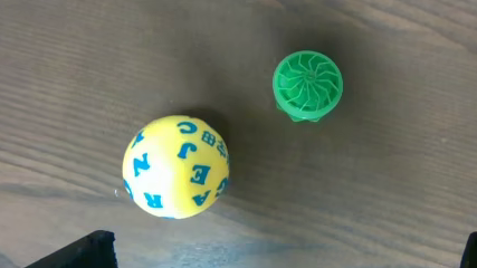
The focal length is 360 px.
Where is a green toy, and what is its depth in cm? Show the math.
Position in the image: (307, 83)
Endpoints: (282, 110), (331, 61)
Apparent size = √((331 − 282)² + (110 − 61)²) = 69 px
True size ≈ 5.1 cm
Depth = focal length × true size ÷ apparent size = 360 × 5.1 ÷ 69 = 26.6 cm
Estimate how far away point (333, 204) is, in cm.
27.2
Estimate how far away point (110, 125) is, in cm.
27.2
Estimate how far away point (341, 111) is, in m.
0.29
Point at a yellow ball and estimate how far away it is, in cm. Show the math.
Position in the image: (175, 161)
Endpoints: (122, 167), (228, 167)
Apparent size = 228 − 122 = 106 px
True size ≈ 6.3 cm
Depth = focal length × true size ÷ apparent size = 360 × 6.3 ÷ 106 = 21.4 cm
